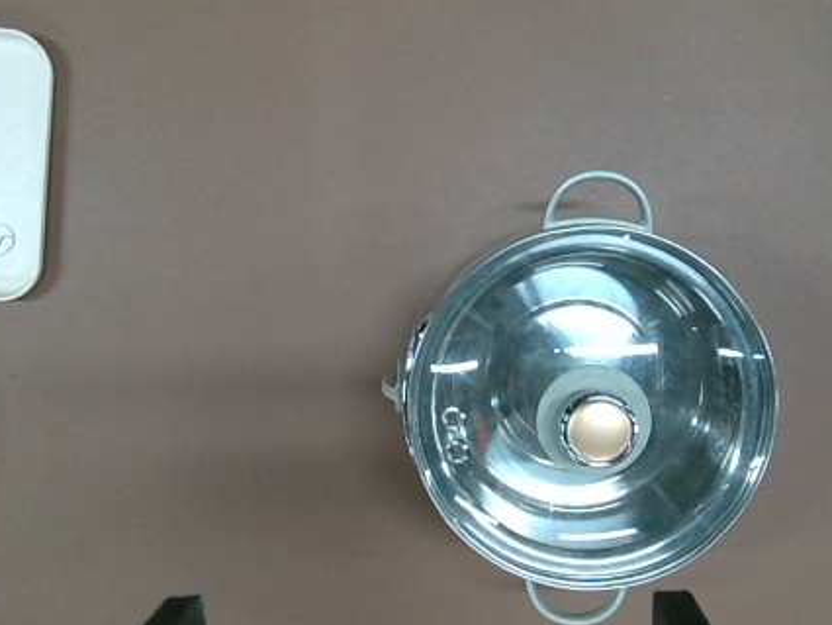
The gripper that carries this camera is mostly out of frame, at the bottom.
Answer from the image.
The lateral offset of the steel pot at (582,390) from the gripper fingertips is 7.7 cm to the right.
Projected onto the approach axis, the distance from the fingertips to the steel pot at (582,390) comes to 30.8 cm.
